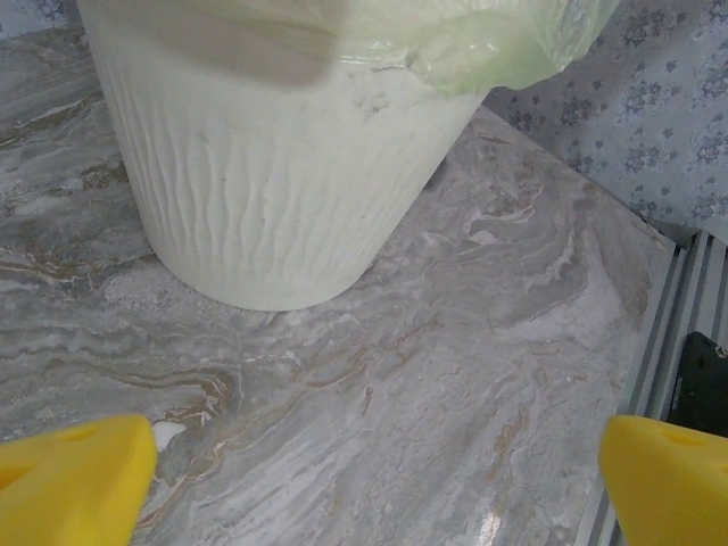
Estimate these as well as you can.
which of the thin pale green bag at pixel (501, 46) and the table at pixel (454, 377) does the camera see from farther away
The table

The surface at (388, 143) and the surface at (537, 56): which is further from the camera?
The surface at (388, 143)

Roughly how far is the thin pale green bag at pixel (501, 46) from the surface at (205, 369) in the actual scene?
0.287 meters

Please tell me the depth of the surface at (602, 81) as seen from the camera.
0.613 meters

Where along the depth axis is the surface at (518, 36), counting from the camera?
0.166 meters

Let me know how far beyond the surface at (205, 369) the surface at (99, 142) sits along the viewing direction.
0.080 meters

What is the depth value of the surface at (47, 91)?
0.427 meters

